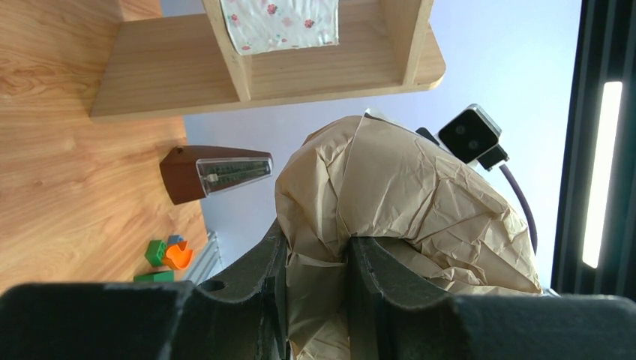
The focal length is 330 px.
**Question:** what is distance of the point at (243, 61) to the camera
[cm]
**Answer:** 38.8cm.

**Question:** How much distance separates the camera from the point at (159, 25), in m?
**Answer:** 0.509m.

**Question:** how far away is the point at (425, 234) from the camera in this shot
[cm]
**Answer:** 12.0cm.

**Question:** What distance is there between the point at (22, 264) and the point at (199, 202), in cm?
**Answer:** 46.6cm.

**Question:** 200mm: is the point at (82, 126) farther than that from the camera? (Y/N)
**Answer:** Y.

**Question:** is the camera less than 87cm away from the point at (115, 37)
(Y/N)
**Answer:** Y.

